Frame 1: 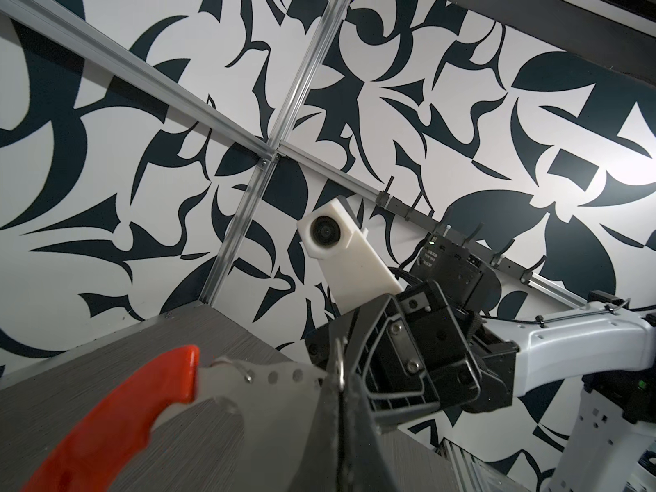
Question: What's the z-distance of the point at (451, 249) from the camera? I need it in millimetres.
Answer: 237

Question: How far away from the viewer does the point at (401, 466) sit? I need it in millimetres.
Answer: 568

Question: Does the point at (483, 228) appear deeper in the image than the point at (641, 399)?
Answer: yes

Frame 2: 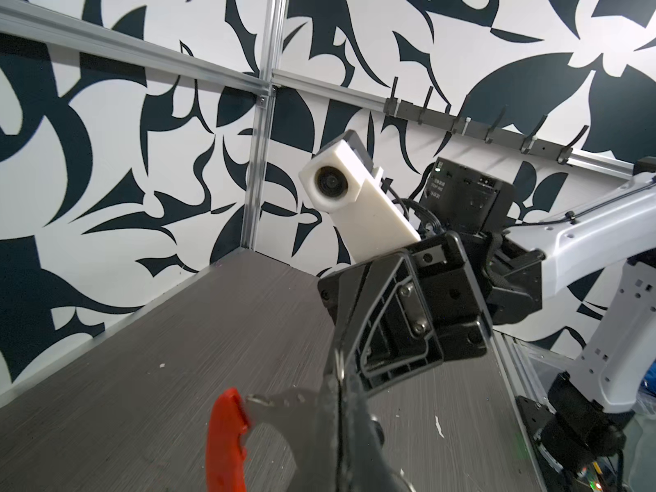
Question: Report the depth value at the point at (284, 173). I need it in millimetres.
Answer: 781

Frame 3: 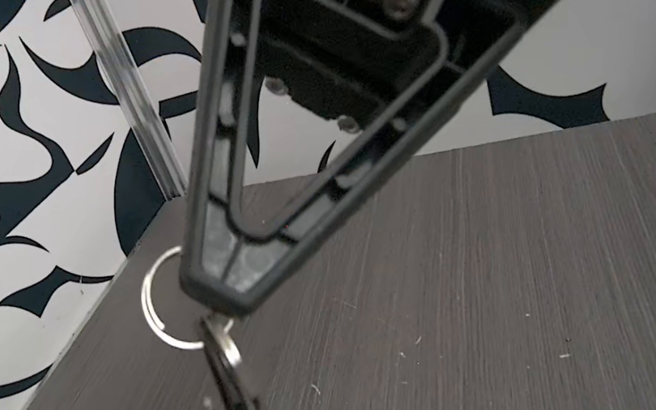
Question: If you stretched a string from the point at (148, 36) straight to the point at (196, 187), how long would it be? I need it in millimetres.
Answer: 717

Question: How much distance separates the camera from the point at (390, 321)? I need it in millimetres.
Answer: 488

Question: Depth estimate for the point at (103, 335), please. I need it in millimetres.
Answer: 579

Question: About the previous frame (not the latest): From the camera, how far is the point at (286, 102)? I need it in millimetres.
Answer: 714

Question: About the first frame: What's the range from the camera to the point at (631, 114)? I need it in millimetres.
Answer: 590

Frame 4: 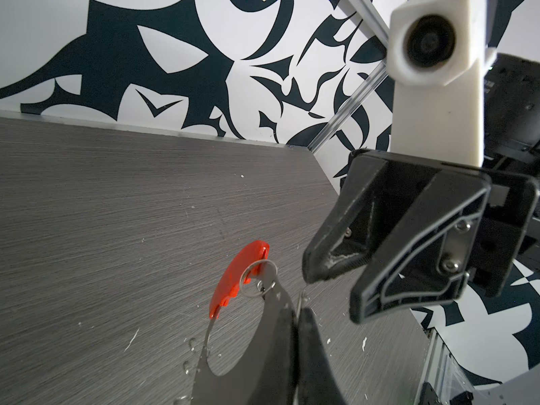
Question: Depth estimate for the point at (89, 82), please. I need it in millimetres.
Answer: 400

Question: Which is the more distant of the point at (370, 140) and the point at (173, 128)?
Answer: point at (370, 140)

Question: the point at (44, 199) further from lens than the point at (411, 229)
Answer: yes

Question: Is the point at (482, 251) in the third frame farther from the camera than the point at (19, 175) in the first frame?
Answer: yes

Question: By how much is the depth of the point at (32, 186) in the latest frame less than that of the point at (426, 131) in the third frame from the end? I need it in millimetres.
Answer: 308

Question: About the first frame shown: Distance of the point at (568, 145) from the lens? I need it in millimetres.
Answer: 619

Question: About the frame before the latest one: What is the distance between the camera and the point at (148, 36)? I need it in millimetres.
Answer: 743

